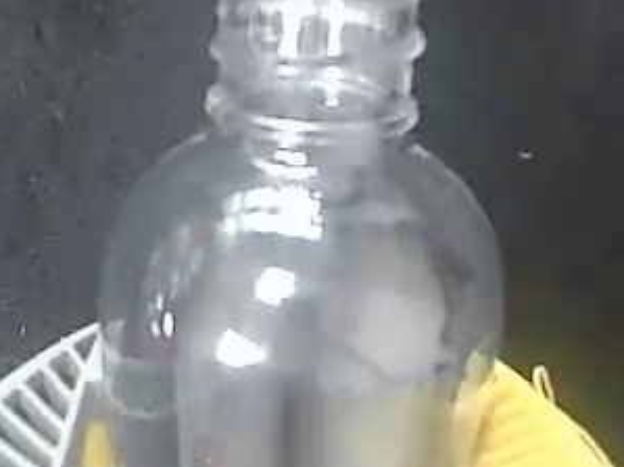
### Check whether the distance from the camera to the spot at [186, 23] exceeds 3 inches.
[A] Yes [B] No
[A] Yes

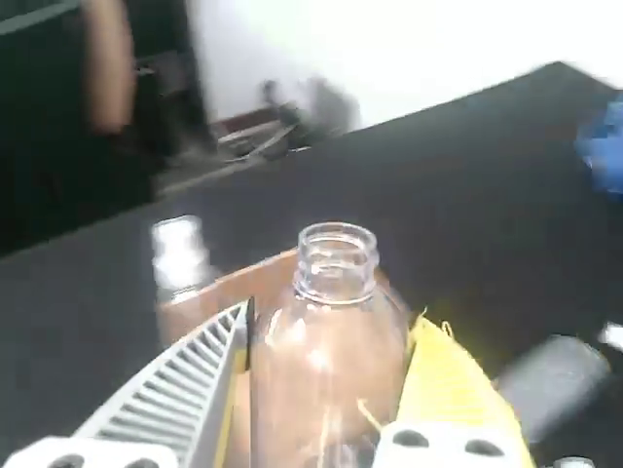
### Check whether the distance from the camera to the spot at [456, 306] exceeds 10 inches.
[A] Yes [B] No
[A] Yes

